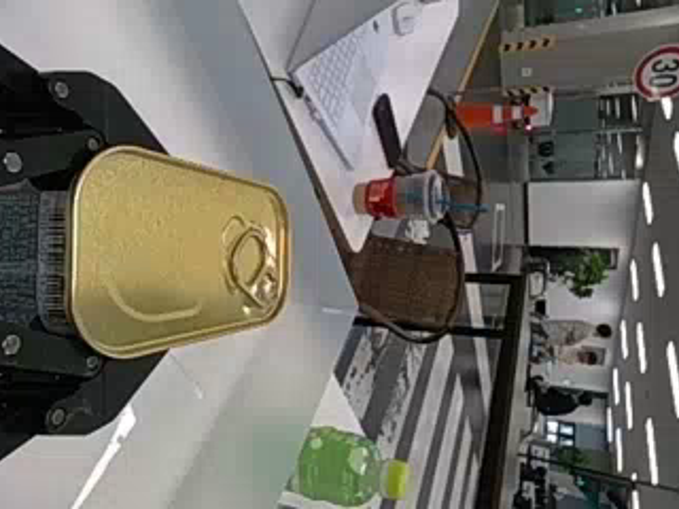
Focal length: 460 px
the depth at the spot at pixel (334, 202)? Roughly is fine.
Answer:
83 centimeters
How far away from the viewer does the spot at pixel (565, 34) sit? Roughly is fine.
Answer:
669 centimeters
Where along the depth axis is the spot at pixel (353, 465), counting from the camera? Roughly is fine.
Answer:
39 centimeters
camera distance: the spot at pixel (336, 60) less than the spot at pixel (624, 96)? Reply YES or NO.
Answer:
YES
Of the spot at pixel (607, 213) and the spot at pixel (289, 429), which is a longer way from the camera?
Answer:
the spot at pixel (607, 213)
